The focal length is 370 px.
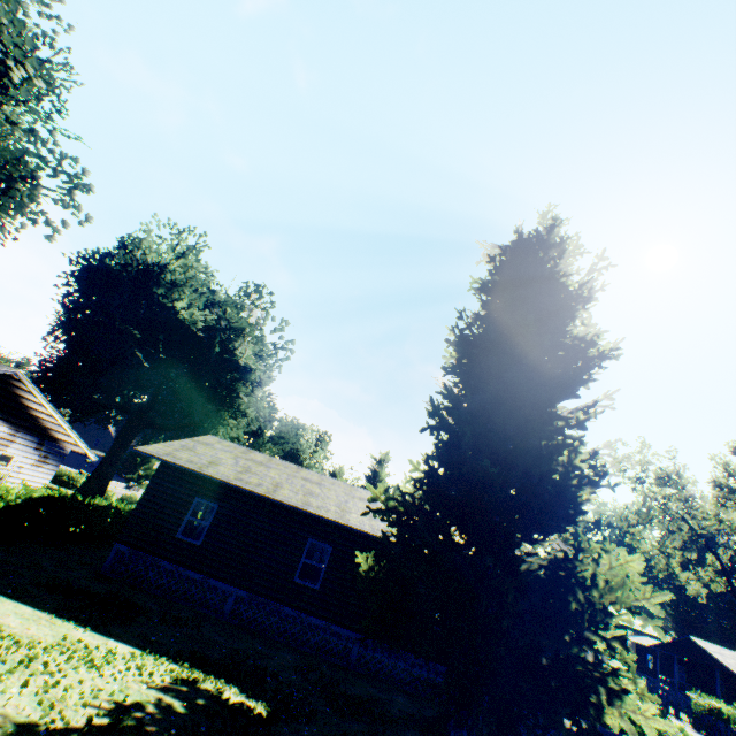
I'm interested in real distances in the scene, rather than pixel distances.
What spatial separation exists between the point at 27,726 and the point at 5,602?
207 inches

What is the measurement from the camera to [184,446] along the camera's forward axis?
17156 millimetres

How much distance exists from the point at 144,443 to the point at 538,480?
67804 mm

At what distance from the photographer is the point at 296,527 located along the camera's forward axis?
1516 cm

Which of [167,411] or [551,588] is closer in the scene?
[551,588]

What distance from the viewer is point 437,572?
9.65 meters

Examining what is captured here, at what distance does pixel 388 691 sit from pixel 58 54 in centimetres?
2528

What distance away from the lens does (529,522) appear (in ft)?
40.2

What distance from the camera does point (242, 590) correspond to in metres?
14.1

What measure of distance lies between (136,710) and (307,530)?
27.6 feet

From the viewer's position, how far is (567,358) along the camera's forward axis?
527 inches

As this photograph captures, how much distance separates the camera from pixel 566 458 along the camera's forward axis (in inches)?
453

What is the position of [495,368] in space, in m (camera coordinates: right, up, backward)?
(4.63, -0.02, -13.41)

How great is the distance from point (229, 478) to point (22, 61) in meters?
16.4

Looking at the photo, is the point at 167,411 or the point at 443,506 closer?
the point at 443,506

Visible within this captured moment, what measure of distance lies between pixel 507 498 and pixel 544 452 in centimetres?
175

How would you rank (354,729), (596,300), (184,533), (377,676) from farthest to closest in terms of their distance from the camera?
(184,533)
(596,300)
(377,676)
(354,729)

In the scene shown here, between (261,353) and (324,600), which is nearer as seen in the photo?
(324,600)

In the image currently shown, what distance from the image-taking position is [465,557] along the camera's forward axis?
1242 centimetres

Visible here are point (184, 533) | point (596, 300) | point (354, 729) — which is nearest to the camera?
point (354, 729)

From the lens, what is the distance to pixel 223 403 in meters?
31.2

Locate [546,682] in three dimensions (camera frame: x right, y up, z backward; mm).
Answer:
(4810, -8460, -9898)

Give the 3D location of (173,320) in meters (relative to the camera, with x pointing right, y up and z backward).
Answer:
(-15.07, 3.69, -28.45)
